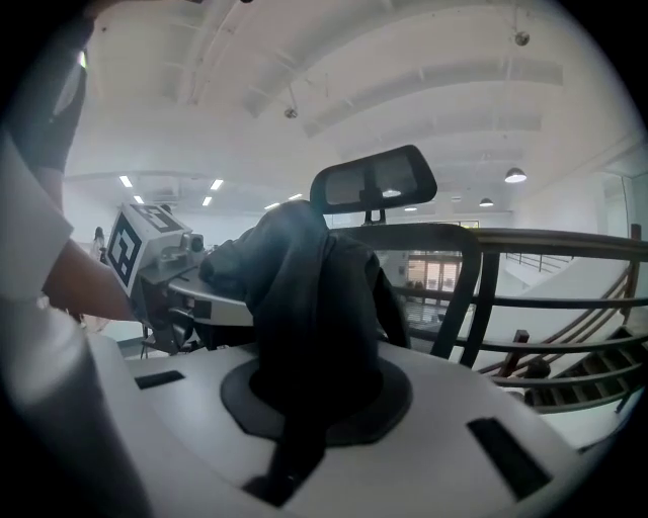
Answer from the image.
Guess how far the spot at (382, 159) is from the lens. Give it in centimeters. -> 38.6 cm
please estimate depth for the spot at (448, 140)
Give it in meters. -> 2.391 m
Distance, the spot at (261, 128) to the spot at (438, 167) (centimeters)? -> 460.6 cm
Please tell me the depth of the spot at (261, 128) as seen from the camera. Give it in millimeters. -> 2537 mm
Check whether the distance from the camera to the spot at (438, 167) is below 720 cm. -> yes
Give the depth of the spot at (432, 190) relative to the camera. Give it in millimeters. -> 296 mm
